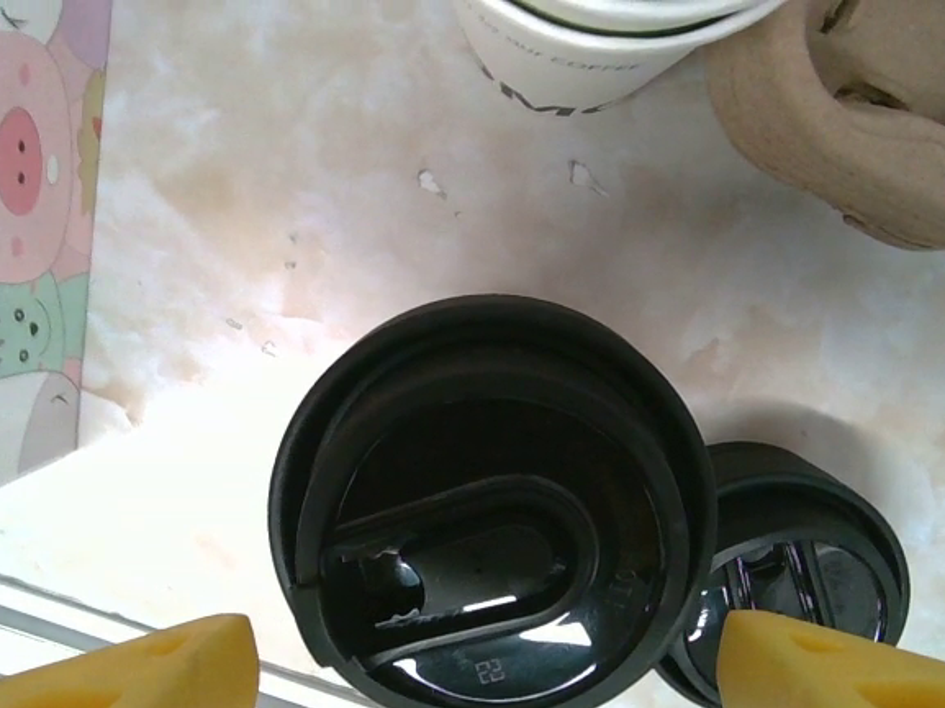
**To set a cup down as far from the brown pulp cup carrier as possible, which side of the image should it go on, left or right?**
Left

**Scanning the gripper right-to-left across the camera view, does it line up with the brown pulp cup carrier after or before crossing where it is now?**
Before

